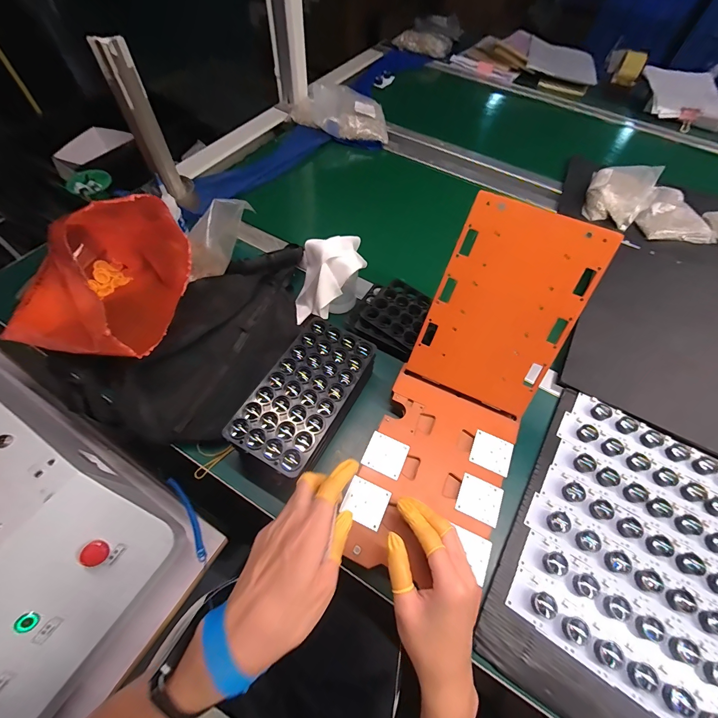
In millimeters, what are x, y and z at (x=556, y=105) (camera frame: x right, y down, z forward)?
(589, -755, 995)

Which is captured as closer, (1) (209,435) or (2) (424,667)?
(2) (424,667)

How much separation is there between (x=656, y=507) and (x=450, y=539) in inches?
11.33

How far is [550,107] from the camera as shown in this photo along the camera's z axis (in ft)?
3.291

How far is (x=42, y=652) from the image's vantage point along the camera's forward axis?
15.66 inches

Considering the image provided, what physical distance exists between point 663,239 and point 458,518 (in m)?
0.713

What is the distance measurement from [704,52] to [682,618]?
2479mm

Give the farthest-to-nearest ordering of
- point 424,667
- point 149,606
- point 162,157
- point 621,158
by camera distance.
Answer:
1. point 621,158
2. point 162,157
3. point 149,606
4. point 424,667

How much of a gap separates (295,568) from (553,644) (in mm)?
294

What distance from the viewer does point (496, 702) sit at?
70.6 cm

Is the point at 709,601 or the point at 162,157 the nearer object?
the point at 709,601

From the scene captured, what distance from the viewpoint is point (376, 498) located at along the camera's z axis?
382 mm

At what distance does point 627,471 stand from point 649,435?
0.210ft

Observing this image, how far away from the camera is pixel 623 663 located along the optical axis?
33.0 centimetres

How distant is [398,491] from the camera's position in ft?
1.271

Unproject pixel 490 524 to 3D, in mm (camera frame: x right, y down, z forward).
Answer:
(147, 185, 374)

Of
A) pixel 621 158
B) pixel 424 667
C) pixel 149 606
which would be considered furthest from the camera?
pixel 621 158

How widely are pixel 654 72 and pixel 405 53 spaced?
0.777 m

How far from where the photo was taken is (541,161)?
1.084 m

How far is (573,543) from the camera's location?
39.0 centimetres

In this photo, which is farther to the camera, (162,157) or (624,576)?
(162,157)

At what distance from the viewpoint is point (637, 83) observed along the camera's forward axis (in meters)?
1.026

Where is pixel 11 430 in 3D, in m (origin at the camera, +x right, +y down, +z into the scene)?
(-0.459, 0.094, 0.441)
